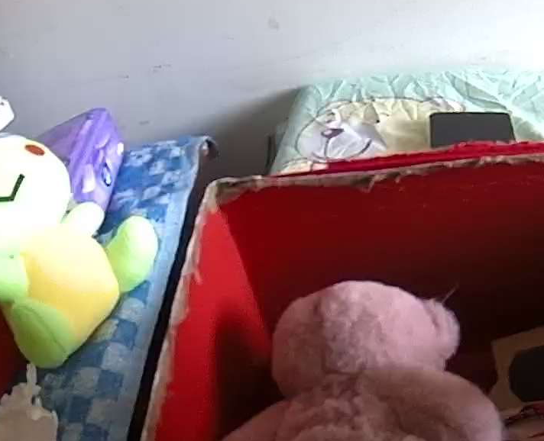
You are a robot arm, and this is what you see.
Query: What depth does the camera see the spot at pixel (486, 26) at?
Options: 94 cm | 163 cm | 54 cm
Result: 54 cm
Query: Let me know how far beyond the spot at pixel (296, 349) the spot at pixel (147, 7) sits along the viewing direction.
Options: 87 cm | 41 cm
Result: 41 cm
Query: Estimate the distance between the camera and the spot at pixel (261, 145).
Options: 33 cm | 23 cm | 47 cm | 69 cm
Result: 69 cm
Query: Is the spot at pixel (218, 266) at a shallower depth than the spot at pixel (74, 323)?
Options: No | Yes
Result: Yes
Query: how far away is the spot at pixel (427, 166) from the camera in this shot
Options: 31 cm | 22 cm | 45 cm
Result: 22 cm
Query: What's the spatial distance between the spot at pixel (261, 145) and the spot at pixel (296, 349)?
Options: 89 cm | 269 cm | 155 cm | 51 cm
Result: 51 cm
